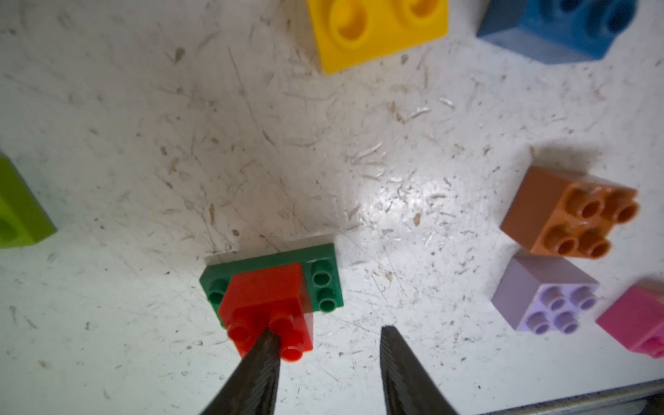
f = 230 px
Which sits in front relative to the camera, the surface at <377, 328> or the red brick at <267, 306>?
Pretty sure it's the red brick at <267, 306>.
Tell me how far into the scene the dark green plate at <321, 283> sits, measured from the camera. (in mm)
107mm from the camera.
I want to know how far the surface at <73, 294> is from the camera. (in mm)
The depth is 114mm.
